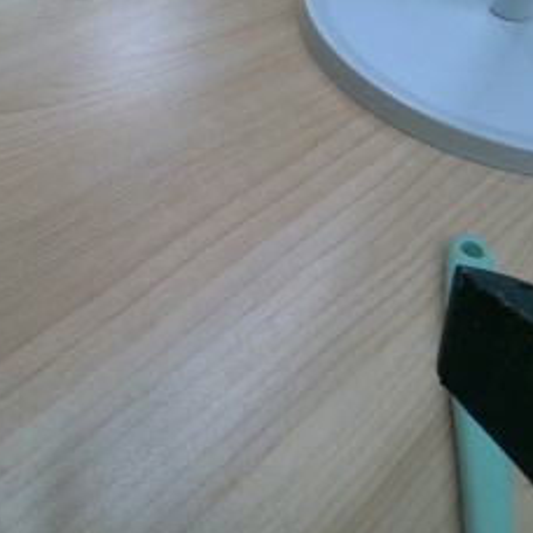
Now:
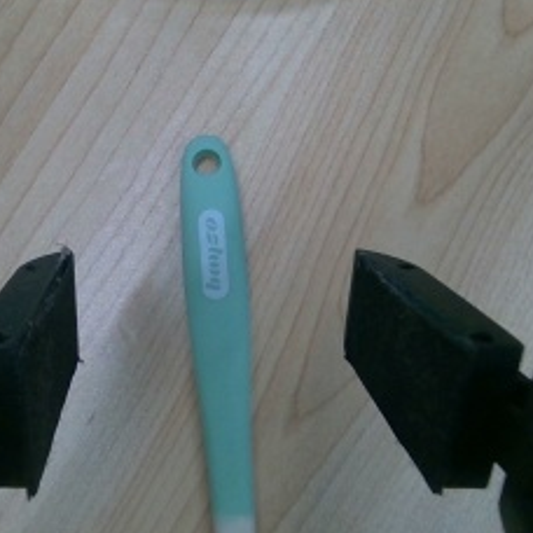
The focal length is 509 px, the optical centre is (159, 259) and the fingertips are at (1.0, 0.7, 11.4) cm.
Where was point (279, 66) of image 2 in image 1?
[520, 214]
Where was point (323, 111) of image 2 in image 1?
out of view
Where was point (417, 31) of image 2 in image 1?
out of view
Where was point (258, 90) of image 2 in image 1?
[505, 223]
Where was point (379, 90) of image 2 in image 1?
out of view
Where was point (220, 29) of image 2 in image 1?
[475, 181]
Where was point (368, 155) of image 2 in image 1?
out of view
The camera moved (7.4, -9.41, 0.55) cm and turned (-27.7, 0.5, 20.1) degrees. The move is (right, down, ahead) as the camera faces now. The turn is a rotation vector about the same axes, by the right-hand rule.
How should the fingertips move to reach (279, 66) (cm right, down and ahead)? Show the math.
Same point in image 1: (520, 214)
Lens distortion: small
Without the rotation = (520, 214) rotated by (27.7, -0.5, -20.1) degrees = (510, -230)
Disparity in y = -230 - 66 = -296 px
Pixels from centre = -230 - 259 = -489 px
Depth = (focal length · move down - pixels from centre · move ahead) / disparity = (509 · (-9.41) - (-489) · 0.55) / (-296) = (-4789.69 - (-268.95)) / (-296) = -4520.74 / (-296) = 15.3 cm
Right of the camera = (x - centre x) · depth / focal length = (279 - 159) · 15.3 / 509 = 3.6 cm
Down from the camera = (y - centre y) · depth / focal length = (66 - 259) · 15.3 / 509 = -5.8 cm
From the fingertips = (right, down, depth) - fingertips = (3.6, -5.8, 15.3) - (1.0, 0.7, 11.4) = (2.6, -6.5, 3.9) cm
Between the fingers? no
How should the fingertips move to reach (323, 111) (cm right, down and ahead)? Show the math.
Same point in image 1: out of view, so can't triangulate
Estimated depth ≈ 14.9 cm
Right of the camera = (x - centre x) · depth / focal length = (323 - 159) · 14.9 / 509 = 4.8 cm
Down from the camera = (y - centre y) · depth / focal length = (111 - 259) · 14.9 / 509 = -4.3 cm
From the fingertips = (right, down, depth) - fingertips = (4.8, -4.3, 14.9) - (1.0, 0.7, 11.4) = (3.8, -5.0, 3.5) cm
Between the fingers? no
